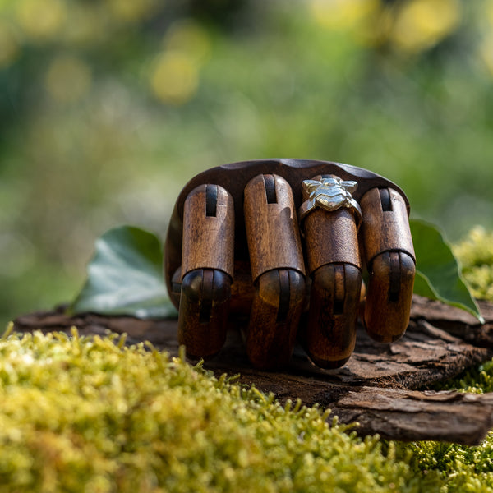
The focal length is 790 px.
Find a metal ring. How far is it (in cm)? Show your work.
Position in the image: (329, 197)
Endpoints: (303, 190), (358, 204)
Apparent size = √((358 − 303)² + (204 − 190)²) = 57 px
Actual size ≈ 1.8 cm
Distance = focal length × actual size / apparent size = 790 × 1.8 / 57 = 24.9 cm
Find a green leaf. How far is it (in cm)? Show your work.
Position in the image: (126, 276)
Endpoints: (116, 314), (138, 228)
Apparent size = √((138 − 116)² + (314 − 228)²) = 89 px
Actual size ≈ 3.9 cm
Distance = focal length × actual size / apparent size = 790 × 3.9 / 89 = 34.6 cm
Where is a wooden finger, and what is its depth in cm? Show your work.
Position in the image: (274, 270)
Endpoints: (272, 175), (275, 367)
Apparent size = √((275 − 272)² + (367 − 175)²) = 192 px
Actual size ≈ 6.0 cm
Distance = focal length × actual size / apparent size = 790 × 6.0 / 192 = 24.7 cm
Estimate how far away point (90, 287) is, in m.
0.340
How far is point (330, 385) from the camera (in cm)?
25.9
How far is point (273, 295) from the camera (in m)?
0.239
